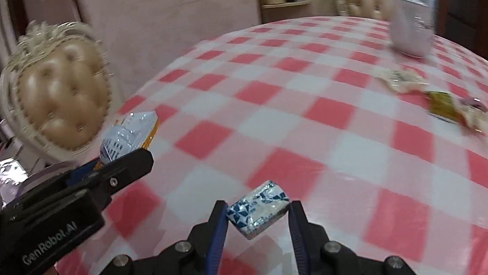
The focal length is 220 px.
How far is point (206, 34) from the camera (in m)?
0.915
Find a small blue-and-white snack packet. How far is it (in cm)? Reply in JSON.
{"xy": [252, 214], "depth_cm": 11.6}
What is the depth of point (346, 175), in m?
0.180
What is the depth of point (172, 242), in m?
0.154
